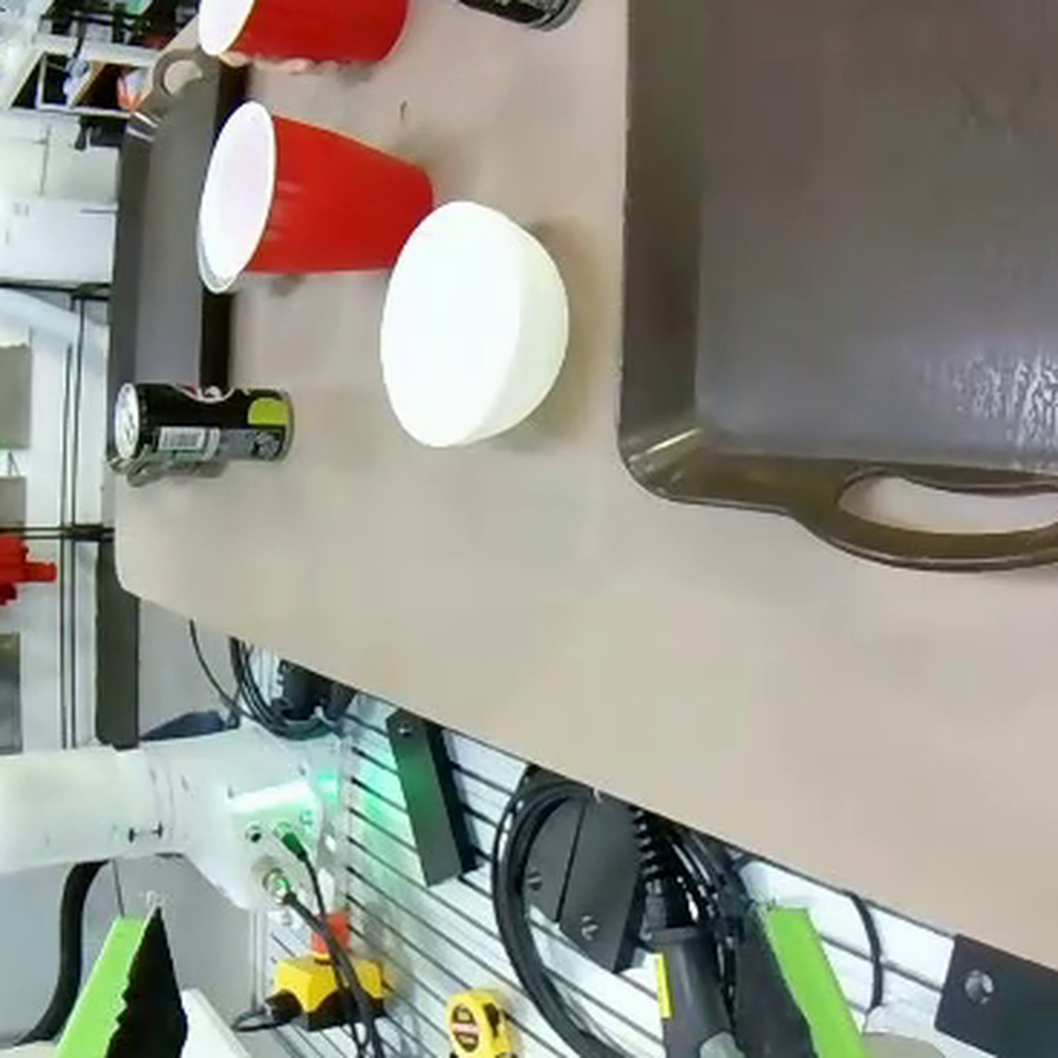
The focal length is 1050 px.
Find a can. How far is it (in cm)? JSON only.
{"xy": [168, 425], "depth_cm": 66.7}
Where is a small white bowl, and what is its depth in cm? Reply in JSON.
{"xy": [474, 318], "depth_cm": 45.4}
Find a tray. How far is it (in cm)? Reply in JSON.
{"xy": [987, 188], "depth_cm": 28.2}
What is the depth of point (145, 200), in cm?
89.4
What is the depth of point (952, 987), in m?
0.451
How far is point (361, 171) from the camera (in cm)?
52.1
